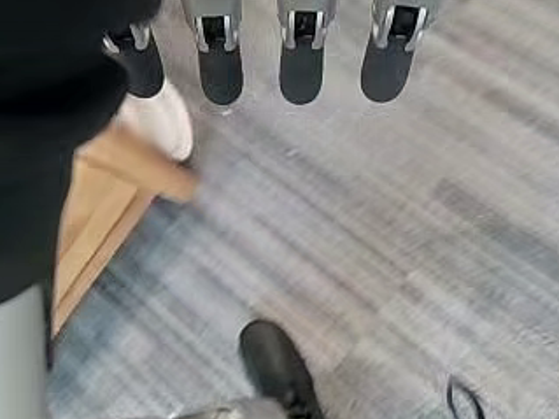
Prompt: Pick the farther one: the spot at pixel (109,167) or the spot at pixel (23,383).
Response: the spot at pixel (109,167)

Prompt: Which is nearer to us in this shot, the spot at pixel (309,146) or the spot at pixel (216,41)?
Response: the spot at pixel (216,41)

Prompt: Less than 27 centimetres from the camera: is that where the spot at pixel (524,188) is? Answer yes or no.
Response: no

